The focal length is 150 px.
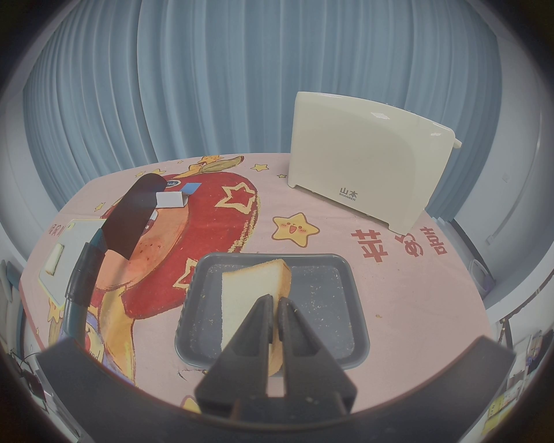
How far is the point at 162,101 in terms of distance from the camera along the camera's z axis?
60.0 cm

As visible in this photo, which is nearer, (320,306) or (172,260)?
(320,306)

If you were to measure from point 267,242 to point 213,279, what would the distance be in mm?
75

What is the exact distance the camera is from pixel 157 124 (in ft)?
2.19

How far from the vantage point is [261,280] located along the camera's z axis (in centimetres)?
10.0

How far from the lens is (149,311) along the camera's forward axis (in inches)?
4.31

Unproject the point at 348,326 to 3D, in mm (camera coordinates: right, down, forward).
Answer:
(62, 92, 107)

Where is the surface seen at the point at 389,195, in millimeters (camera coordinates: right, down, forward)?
(151, -35, 170)

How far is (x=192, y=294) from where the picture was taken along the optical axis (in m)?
0.12

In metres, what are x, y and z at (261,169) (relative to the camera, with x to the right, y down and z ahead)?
(-0.034, -0.118, 0.328)

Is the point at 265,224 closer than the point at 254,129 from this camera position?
Yes

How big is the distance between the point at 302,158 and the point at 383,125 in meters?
0.12

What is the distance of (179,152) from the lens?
832 millimetres

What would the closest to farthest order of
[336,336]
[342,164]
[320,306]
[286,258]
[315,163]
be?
[336,336]
[320,306]
[286,258]
[342,164]
[315,163]

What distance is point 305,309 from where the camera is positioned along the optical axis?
12.1cm

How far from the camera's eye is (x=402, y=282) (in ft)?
0.45

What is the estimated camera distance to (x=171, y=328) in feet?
0.34

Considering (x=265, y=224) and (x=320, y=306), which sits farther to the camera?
(x=265, y=224)

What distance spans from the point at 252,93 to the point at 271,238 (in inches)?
33.00

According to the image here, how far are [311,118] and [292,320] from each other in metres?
0.22

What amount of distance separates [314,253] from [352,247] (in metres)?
0.05

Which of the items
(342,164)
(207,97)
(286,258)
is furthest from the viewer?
(207,97)

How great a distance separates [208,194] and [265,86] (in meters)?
0.75
